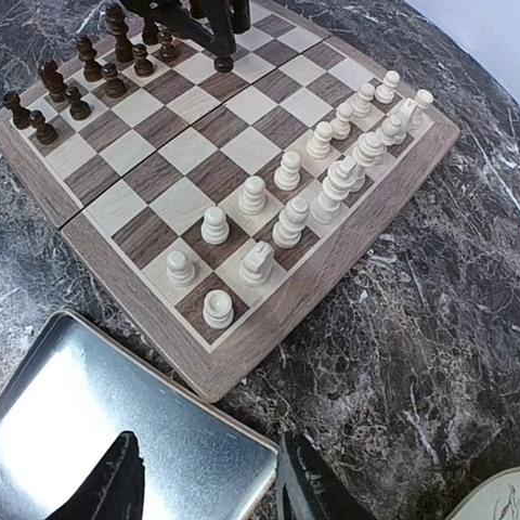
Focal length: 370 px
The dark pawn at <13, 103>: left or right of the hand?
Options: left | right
left
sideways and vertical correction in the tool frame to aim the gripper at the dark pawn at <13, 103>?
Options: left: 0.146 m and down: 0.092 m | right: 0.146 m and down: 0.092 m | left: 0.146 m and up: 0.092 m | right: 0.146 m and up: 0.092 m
left: 0.146 m and up: 0.092 m
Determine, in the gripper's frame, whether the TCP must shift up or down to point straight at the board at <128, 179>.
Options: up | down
up
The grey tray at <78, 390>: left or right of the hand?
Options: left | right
left
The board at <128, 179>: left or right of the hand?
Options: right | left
left
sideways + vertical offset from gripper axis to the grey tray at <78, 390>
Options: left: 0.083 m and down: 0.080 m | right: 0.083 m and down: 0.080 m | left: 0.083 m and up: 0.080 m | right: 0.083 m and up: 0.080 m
left: 0.083 m and down: 0.080 m
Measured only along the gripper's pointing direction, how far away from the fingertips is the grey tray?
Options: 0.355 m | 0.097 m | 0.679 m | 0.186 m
0.097 m
